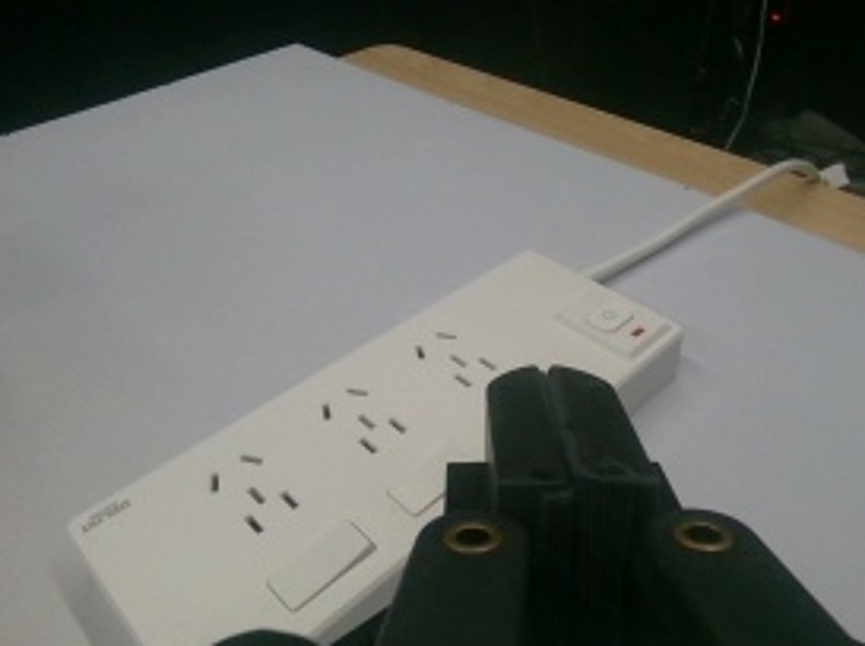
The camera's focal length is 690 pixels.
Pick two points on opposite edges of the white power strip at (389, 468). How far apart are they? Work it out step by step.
Real size ~ 22.8 cm
Edges: (97, 642), (650, 314)
Apparent size = sqrt((650 - 97)**2 + (642 - 314)**2) = 643 px
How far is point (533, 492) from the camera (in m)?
0.078
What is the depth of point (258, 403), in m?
0.286
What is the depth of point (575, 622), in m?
0.080
